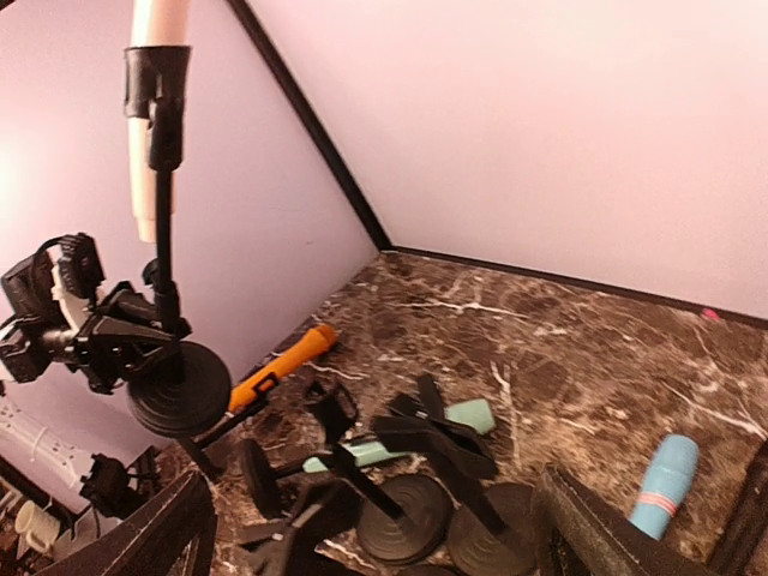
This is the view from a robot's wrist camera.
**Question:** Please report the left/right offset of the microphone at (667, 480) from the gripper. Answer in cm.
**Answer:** 25 to the right

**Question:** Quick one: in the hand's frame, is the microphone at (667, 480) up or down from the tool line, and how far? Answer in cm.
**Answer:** 17 down

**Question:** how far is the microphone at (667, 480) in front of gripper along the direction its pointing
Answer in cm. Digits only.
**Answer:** 10

